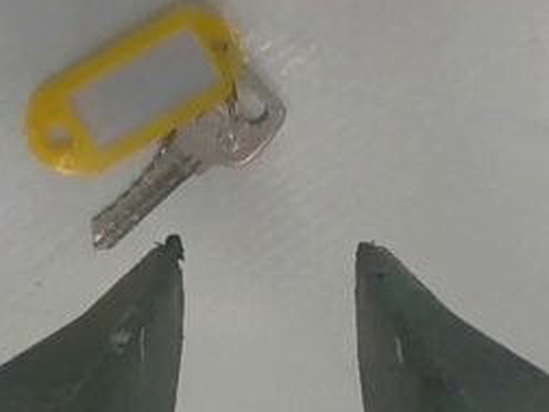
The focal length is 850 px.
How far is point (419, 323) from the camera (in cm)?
10.5
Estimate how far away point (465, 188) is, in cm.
22.4
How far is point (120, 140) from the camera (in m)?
0.180
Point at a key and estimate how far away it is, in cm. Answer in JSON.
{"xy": [232, 131], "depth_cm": 19.2}
